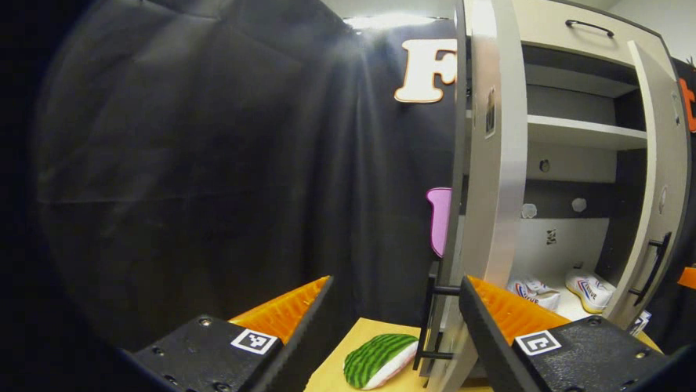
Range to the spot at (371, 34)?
81.7 centimetres

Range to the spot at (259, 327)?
9.3 centimetres

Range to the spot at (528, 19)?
25.9 centimetres

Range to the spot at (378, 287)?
94.6 centimetres

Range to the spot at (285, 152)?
62.4 centimetres

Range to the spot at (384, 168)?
88.3 centimetres

